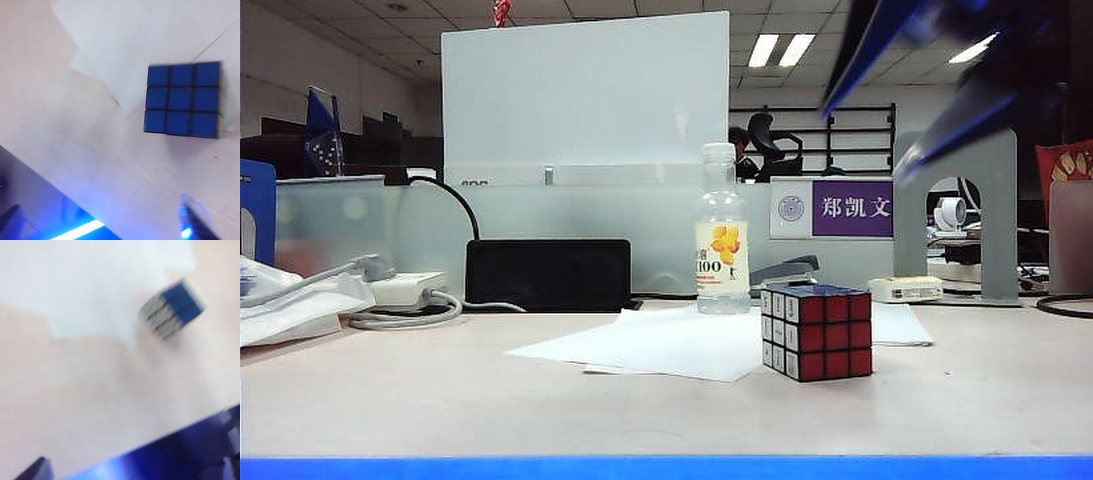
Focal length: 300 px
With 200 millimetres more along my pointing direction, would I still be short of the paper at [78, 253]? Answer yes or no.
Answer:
Yes.
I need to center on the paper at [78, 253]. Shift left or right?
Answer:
Hmm, left.
